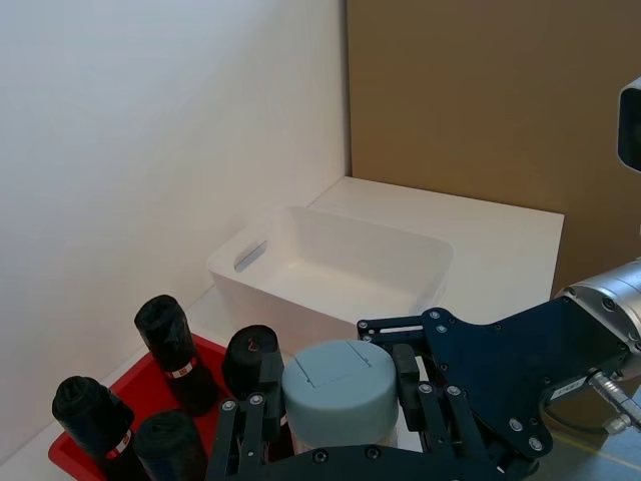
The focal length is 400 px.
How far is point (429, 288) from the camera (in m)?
0.580
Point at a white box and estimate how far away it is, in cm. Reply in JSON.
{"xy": [289, 301], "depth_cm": 45.5}
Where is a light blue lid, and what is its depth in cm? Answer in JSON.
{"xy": [339, 385], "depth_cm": 16.5}
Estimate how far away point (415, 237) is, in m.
0.558
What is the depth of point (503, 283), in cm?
63.1
